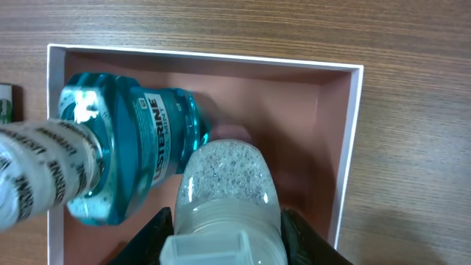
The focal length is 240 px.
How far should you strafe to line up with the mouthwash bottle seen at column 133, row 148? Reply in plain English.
My estimate is 47 mm to the left.
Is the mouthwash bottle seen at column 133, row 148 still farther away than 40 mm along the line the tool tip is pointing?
no
